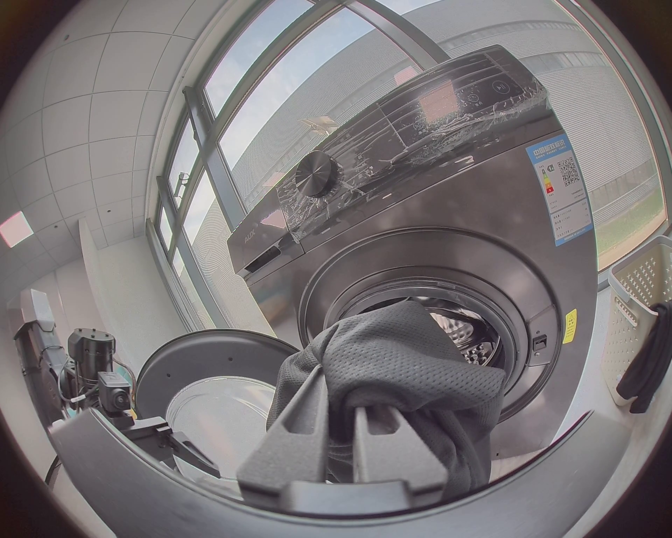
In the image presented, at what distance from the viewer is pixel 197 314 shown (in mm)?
2690

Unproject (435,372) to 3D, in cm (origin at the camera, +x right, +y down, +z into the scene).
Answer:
(3.8, 4.1, 6.1)

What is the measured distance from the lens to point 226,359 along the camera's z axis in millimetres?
273

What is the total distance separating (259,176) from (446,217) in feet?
4.304

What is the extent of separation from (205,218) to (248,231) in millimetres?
1872

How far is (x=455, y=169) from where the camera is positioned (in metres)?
0.150

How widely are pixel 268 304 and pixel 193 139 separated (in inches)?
80.83

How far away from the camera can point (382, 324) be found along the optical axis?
0.080m

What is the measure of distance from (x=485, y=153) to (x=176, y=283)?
13.974 ft

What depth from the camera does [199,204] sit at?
65.14 inches

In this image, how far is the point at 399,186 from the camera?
18.1 cm

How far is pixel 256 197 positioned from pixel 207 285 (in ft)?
5.411

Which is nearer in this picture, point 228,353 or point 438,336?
point 438,336

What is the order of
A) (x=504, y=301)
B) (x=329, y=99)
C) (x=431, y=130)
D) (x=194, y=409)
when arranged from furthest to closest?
(x=329, y=99) > (x=194, y=409) > (x=504, y=301) > (x=431, y=130)

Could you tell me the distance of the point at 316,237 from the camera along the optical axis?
10.01 inches

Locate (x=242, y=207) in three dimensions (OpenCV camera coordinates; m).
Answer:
(-0.746, -0.475, 1.276)

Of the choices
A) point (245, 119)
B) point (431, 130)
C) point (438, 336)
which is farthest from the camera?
point (245, 119)

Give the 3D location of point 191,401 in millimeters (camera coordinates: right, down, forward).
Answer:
(-263, 240, 224)

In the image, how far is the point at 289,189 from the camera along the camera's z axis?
0.253 metres

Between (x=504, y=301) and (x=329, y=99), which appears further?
(x=329, y=99)

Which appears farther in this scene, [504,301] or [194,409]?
[194,409]

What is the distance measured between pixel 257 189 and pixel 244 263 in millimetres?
1081

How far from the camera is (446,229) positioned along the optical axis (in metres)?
0.179
